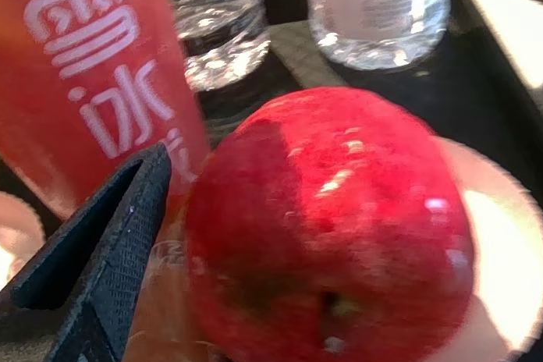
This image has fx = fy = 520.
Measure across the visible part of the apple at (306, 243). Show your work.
Physical size ≈ 6.6 cm
Endpoints: (187, 270), (464, 209)
Size in pixels = √((464 - 187)² + (270 - 209)²) = 284 px
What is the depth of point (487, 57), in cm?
25.4
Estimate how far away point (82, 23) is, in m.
0.125
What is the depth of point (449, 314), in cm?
11.6
